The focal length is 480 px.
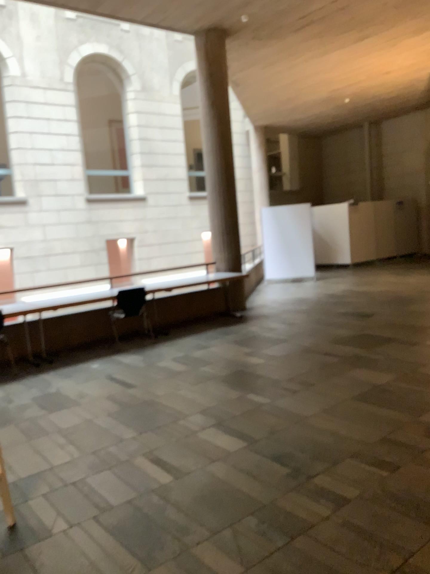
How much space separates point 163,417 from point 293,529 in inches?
71.1

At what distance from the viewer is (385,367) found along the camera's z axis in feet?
15.3

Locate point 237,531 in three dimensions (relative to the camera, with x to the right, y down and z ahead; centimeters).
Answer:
(11, 121, 238)

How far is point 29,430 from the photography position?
392cm

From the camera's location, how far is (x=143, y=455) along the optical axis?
3.32 metres

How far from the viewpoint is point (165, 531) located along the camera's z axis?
95.8 inches

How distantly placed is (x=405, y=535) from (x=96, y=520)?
156 cm

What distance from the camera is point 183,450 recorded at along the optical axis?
333 cm

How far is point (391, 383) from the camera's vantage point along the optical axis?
4270mm

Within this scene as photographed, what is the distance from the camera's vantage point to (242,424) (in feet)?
12.1

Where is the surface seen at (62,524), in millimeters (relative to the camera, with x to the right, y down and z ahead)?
(-817, 1276, 2582)

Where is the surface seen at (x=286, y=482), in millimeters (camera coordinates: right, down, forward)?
(411, 1140, 2807)

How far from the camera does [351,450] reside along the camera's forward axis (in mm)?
3121

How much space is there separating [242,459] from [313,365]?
2028 mm

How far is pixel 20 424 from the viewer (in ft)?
13.3
